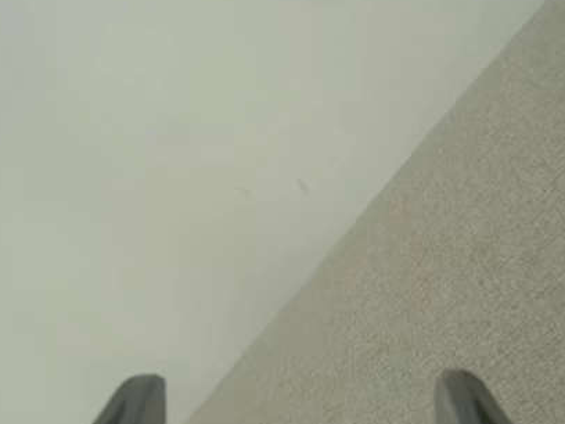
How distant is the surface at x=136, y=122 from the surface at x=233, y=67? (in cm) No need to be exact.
9

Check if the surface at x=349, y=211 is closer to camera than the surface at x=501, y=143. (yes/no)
no

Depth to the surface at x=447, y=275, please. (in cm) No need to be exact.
30

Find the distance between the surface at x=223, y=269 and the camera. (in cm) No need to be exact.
64

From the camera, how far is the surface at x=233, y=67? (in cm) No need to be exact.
57

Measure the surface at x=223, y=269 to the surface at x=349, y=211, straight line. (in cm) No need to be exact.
13

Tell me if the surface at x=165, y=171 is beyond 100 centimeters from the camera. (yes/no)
no

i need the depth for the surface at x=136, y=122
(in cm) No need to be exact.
59

